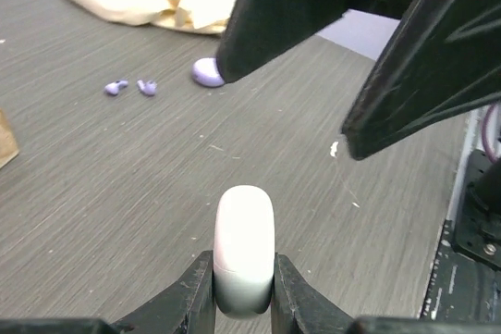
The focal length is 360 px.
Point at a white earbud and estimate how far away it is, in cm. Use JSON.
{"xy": [244, 222], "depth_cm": 12.0}
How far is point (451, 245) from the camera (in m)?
0.389
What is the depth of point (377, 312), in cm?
32.4
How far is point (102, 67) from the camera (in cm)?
47.6
